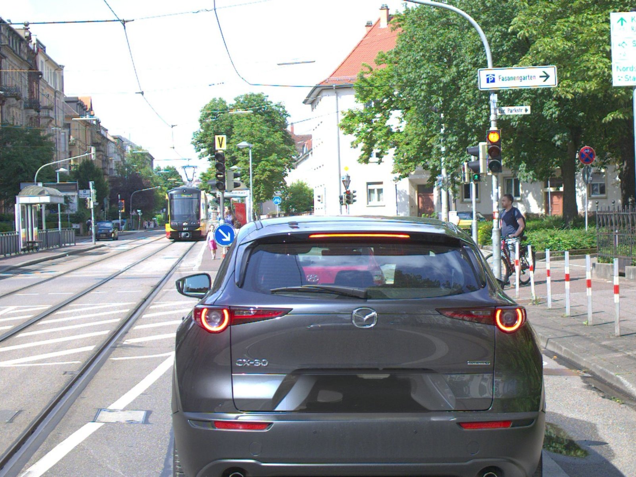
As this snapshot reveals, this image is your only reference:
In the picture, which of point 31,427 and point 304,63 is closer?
point 31,427

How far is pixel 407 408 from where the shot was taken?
6.05 m

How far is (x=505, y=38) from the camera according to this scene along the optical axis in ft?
140

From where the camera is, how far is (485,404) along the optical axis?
6.07m

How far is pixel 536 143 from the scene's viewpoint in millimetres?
45414

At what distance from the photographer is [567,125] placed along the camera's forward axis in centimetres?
4389

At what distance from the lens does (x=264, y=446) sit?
5.99 metres

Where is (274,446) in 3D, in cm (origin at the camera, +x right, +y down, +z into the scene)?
(-19, 91, 601)

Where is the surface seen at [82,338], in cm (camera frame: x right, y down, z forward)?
(-295, 124, 1707)

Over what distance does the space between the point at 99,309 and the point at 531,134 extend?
27.4 m

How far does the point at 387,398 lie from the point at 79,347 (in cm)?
1042

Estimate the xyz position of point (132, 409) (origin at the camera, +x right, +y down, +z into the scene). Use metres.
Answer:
(-1.48, 1.35, 10.88)

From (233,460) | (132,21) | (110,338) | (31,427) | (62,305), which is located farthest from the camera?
(132,21)

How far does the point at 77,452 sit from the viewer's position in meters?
8.80

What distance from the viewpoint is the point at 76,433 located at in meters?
9.60

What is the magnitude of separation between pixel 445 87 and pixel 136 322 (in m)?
27.8

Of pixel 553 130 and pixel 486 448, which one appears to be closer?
pixel 486 448

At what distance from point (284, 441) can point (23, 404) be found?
18.7ft

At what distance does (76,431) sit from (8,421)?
2.57ft

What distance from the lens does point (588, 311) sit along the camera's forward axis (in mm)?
19229

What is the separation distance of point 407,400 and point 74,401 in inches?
233

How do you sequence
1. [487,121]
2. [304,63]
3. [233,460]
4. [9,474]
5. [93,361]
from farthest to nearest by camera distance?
[304,63], [487,121], [93,361], [9,474], [233,460]

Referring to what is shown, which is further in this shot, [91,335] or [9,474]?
[91,335]
